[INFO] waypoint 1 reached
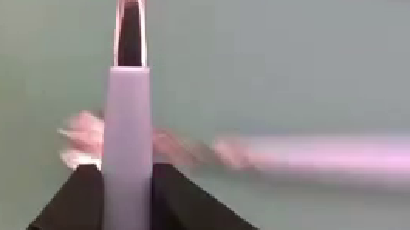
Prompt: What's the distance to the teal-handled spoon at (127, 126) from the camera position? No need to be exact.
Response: 10cm

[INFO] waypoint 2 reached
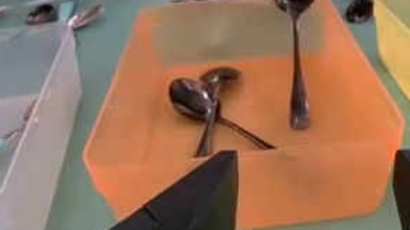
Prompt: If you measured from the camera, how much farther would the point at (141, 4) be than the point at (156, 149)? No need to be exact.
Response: 34cm

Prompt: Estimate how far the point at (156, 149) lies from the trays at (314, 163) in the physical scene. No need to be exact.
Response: 16cm

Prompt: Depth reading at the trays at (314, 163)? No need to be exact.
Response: 26cm

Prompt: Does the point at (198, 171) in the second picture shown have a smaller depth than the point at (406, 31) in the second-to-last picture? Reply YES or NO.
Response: YES

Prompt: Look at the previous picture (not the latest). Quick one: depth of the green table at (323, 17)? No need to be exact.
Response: 25cm

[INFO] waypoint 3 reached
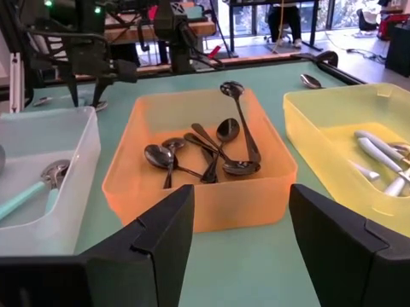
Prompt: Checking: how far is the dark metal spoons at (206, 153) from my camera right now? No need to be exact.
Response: 42cm

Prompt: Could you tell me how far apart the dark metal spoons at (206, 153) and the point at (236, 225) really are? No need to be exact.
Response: 15cm

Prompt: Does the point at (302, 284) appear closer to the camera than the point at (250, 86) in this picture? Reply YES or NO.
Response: YES

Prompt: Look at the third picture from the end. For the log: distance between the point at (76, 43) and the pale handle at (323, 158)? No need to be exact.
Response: 12cm

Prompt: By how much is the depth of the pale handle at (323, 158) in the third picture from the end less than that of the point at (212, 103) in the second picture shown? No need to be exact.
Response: 17cm

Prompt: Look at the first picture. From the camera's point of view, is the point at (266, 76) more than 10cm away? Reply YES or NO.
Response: YES

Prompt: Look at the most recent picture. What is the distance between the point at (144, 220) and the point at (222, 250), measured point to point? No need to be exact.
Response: 22cm

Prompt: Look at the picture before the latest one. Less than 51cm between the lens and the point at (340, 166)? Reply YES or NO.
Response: YES

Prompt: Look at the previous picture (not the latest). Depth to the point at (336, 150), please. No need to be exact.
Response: 25cm

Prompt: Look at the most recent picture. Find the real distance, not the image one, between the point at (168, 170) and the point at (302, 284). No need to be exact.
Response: 23cm

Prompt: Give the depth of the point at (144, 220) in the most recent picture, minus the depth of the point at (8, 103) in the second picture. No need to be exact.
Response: -41cm

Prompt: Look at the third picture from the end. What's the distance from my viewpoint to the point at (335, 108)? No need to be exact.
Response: 24cm

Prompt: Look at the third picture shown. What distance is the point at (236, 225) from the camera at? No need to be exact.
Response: 30cm

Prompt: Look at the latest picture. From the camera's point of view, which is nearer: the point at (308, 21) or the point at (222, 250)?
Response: The point at (222, 250)

